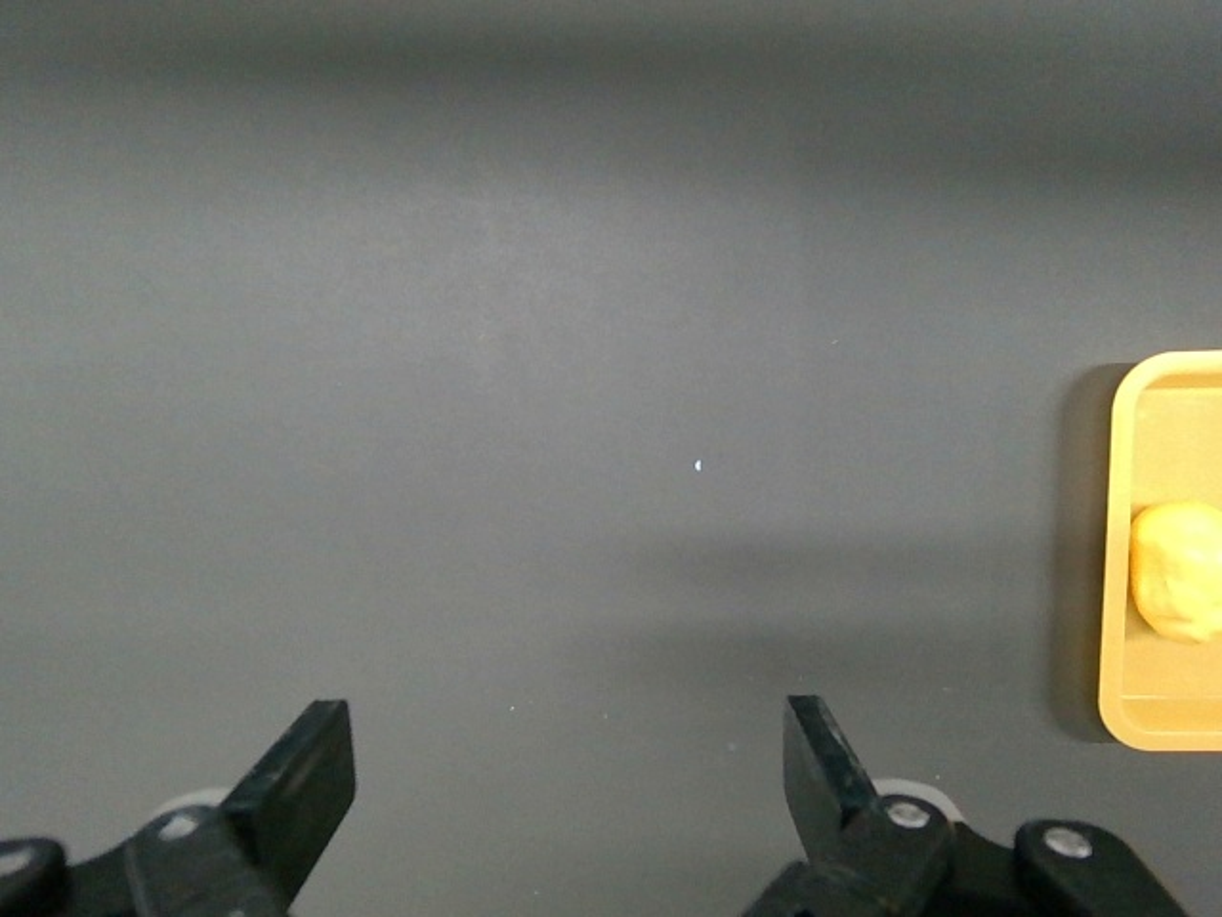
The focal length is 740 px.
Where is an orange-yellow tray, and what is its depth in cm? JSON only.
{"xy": [1159, 686], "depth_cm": 50.7}
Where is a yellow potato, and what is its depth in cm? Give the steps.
Position in the image: (1177, 535)
Edge pixels: (1176, 503), (1176, 639)
Size in the image = 639 - 503 = 136 px
Physical size ≈ 8.6 cm
Distance = focal length * physical size / size in the image = 740 * 8.6 / 136 = 46.8 cm
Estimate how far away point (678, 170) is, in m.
0.49
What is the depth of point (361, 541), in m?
0.52
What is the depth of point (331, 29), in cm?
48.5
